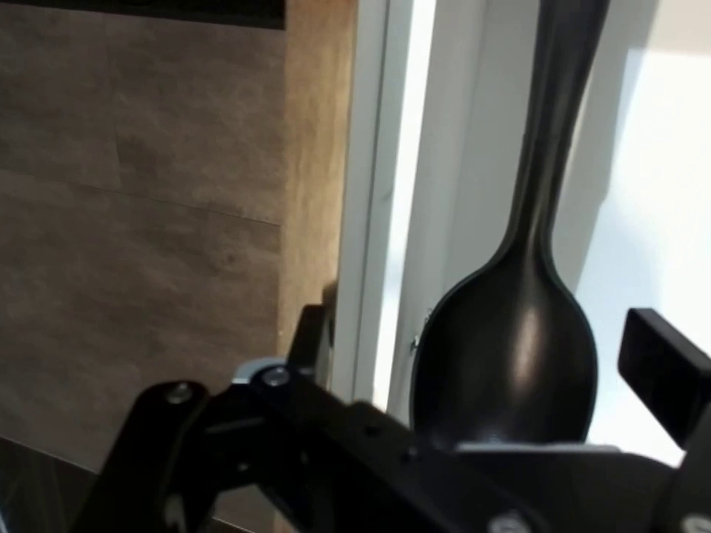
Prompt: For the log: distance between the spoon @ column 523, row 317 and the spot at column 66, row 335?
Response: 1.57 meters

Prompt: Next, the distance between the spot at column 264, row 487 and the spot at column 264, row 505.
Response: 1.50 meters

Prompt: Tell me if the spoon @ column 523, row 317 is farther away than the spot at column 141, row 198. Reply YES or NO.
Response: NO

Prompt: I'm wondering how far the spot at column 9, row 488 is from the spot at column 141, row 198.
Response: 1.33 meters

Prompt: camera distance: the spot at column 307, row 332 less than the spot at column 9, row 488? Reply YES or NO.
Response: YES

Prompt: How far are the spot at column 307, row 332 and the spot at column 89, row 184 from each other?
Response: 1.30 meters

